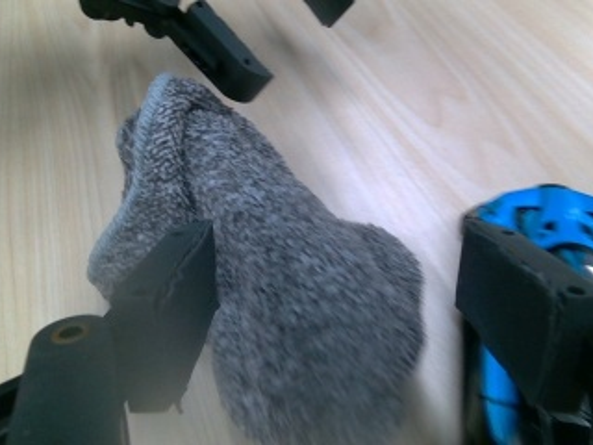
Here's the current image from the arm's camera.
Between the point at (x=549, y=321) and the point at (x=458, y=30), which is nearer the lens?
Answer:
point at (x=549, y=321)
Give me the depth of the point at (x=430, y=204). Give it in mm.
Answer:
182
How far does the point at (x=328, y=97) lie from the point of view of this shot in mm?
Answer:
225
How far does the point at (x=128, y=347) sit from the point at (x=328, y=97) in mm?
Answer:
187
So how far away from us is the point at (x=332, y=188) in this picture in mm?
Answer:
194
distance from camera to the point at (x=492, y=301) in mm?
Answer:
86
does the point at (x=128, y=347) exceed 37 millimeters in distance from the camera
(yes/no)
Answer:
Yes
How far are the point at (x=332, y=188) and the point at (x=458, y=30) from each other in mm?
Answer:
131
